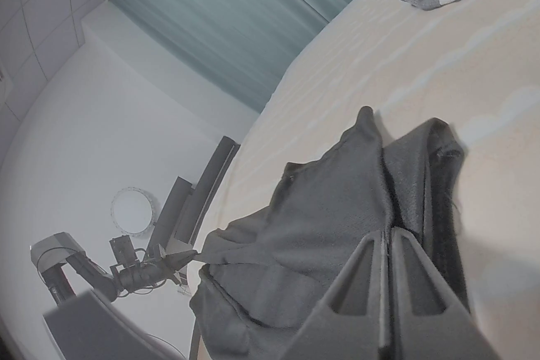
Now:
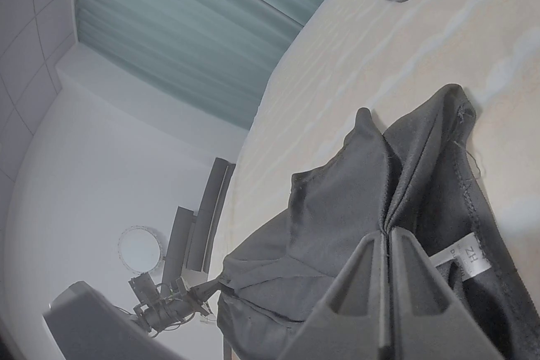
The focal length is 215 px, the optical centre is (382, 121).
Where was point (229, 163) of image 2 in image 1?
[235, 143]
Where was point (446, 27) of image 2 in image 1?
[468, 43]
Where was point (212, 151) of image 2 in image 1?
[222, 128]
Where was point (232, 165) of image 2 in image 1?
[237, 146]
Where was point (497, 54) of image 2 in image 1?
[520, 81]
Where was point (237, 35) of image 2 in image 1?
[264, 20]
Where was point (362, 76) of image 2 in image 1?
[373, 81]
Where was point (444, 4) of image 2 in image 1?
[471, 18]
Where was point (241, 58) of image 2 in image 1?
[264, 43]
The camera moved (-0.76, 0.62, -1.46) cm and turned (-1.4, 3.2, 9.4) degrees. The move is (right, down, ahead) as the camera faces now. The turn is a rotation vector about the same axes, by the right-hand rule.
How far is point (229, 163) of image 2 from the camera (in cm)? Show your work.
Match in image 1: (235, 143)
Lens distortion: too large to triangulate
Depth: about 205.2 cm
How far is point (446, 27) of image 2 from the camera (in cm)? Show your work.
Match in image 1: (468, 43)
Lens distortion: too large to triangulate
Depth: about 18.4 cm
